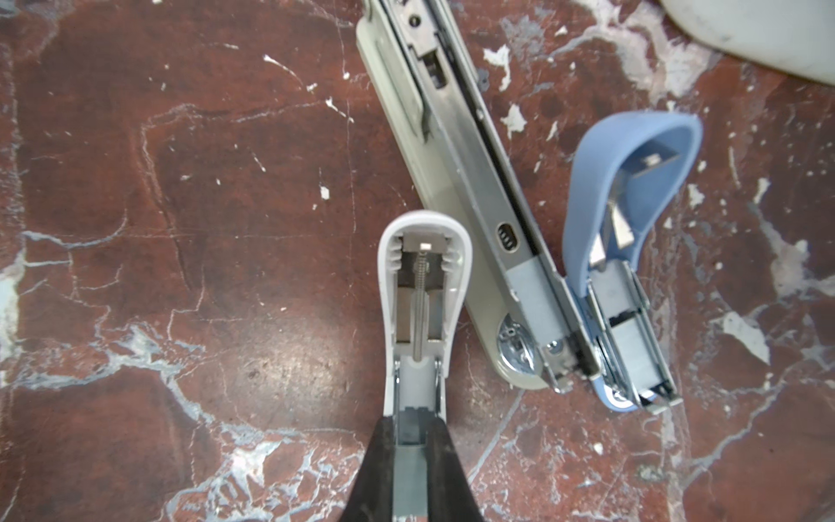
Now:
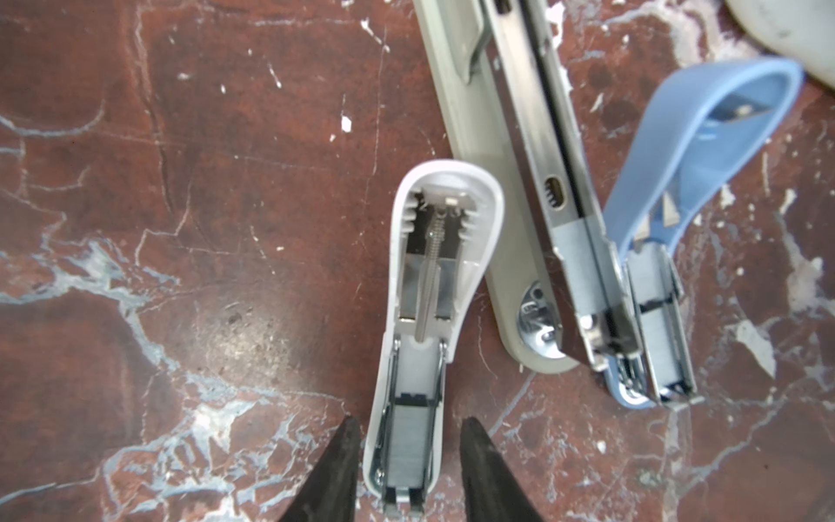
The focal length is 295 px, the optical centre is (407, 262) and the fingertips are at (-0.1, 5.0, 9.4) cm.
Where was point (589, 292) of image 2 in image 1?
[553, 319]
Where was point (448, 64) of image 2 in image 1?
[404, 127]
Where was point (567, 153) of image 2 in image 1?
[514, 199]
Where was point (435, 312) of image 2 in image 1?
[428, 335]
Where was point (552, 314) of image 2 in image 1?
[528, 338]
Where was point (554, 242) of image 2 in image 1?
[509, 285]
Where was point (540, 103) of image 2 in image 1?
[484, 158]
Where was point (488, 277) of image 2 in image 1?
[468, 306]
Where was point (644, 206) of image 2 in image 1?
[589, 240]
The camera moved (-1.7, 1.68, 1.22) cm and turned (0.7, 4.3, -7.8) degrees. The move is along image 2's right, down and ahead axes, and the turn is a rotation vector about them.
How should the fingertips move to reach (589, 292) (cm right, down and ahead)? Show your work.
Match in image 1: (553, 319)
Lens distortion: small
With the camera's turn undone = (553, 319) rotated by (-0.7, -4.3, 7.8) degrees = (518, 338)
Disparity in x = 518 - 589 = -71 px
Pixels from centre = 518 - 407 = 111 px
Depth = (focal length * move right - pixels from centre * move ahead) / disparity = (295 * (-1.7) - 111 * 1.22) / (-71) = (-501.5 - 135.42) / (-71) = -636.92 / (-71) = 9.0 cm
Right of the camera = (x - centre x) * depth / focal length = (589 - 407) * 9.0 / 295 = 5.6 cm
Down from the camera = (y - centre y) * depth / focal length = (292 - 262) * 9.0 / 295 = 0.9 cm
From the fingertips = (right, down, depth) - fingertips = (5.6, 0.9, 9.0) - (-0.1, 5.0, 9.4) = (5.7, -4.1, -0.4) cm
Between the fingers? no
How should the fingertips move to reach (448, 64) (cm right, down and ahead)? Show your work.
Match in image 1: (404, 127)
Lens distortion: small
With the camera's turn undone = (404, 127) rotated by (-0.7, -4.3, 7.8) degrees = (400, 130)
Disparity in y = 130 - 64 = 66 px
Pixels from centre = 130 - 262 = -132 px
Depth = (focal length * move down - pixels from centre * move ahead) / disparity = (295 * 1.68 - (-132) * 1.22) / 66 = (495.6 - (-161.04)) / 66 = 656.64 / 66 = 9.9 cm
Right of the camera ≈ 1.4 cm
Down from the camera ≈ -6.3 cm
From the fingertips = (right, down, depth) - fingertips = (1.4, -6.3, 9.9) - (-0.1, 5.0, 9.4) = (1.5, -11.3, 0.5) cm
Between the fingers? no
